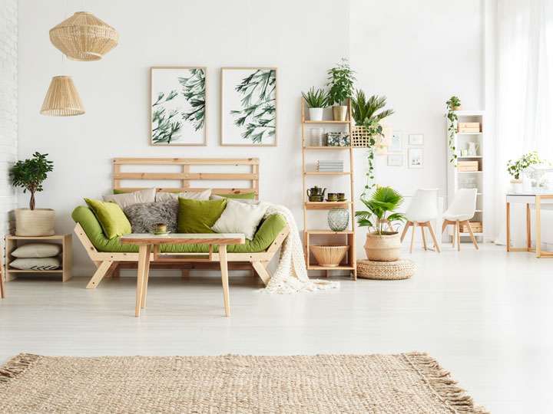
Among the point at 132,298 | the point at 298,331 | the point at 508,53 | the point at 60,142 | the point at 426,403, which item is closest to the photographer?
the point at 426,403

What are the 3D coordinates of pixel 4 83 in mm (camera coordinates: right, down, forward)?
(-2599, -1180, 5176)

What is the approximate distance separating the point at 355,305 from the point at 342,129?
2184 millimetres

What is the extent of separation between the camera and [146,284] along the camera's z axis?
13.1 feet

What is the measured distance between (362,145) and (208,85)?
170cm

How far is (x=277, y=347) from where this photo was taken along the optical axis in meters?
2.85

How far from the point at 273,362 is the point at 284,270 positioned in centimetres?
234

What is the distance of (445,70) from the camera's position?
8859mm

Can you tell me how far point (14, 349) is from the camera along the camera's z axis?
2777 millimetres

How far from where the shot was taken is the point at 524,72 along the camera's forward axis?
8.04 m

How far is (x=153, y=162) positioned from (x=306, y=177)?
156 centimetres

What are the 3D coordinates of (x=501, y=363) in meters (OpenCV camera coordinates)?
(1.08, 0.75, 2.60)

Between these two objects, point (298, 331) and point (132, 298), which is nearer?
point (298, 331)

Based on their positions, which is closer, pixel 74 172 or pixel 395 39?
pixel 74 172

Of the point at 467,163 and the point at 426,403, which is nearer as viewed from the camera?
the point at 426,403

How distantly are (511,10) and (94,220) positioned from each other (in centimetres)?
708

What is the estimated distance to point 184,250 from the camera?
15.9ft

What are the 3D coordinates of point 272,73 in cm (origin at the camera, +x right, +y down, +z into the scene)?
(-4, -136, 550)

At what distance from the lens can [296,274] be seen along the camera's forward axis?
4977mm

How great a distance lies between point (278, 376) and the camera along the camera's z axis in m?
2.36

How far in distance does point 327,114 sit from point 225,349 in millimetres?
3362

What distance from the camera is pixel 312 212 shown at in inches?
219

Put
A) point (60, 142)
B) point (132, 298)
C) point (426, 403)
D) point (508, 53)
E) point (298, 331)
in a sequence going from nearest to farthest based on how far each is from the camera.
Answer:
point (426, 403) → point (298, 331) → point (132, 298) → point (60, 142) → point (508, 53)
